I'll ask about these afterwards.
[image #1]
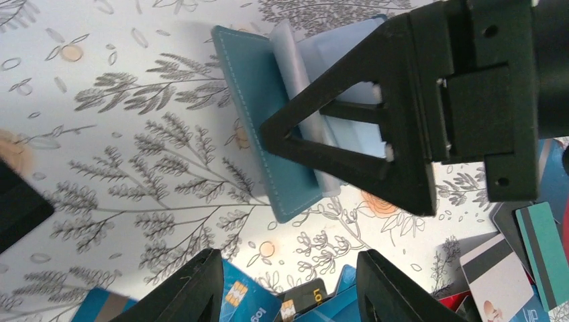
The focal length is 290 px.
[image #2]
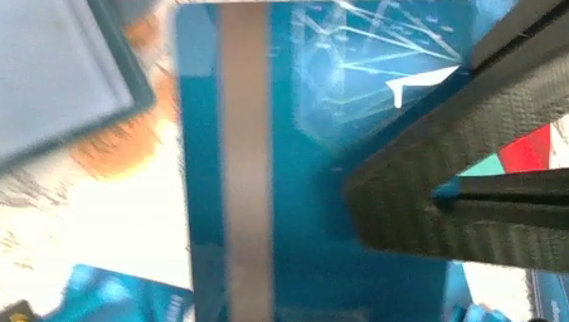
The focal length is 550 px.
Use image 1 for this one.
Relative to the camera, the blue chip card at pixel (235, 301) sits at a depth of 154 millimeters.
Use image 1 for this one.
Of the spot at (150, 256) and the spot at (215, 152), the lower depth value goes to the spot at (150, 256).
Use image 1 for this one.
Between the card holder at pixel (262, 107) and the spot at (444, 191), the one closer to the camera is the card holder at pixel (262, 107).
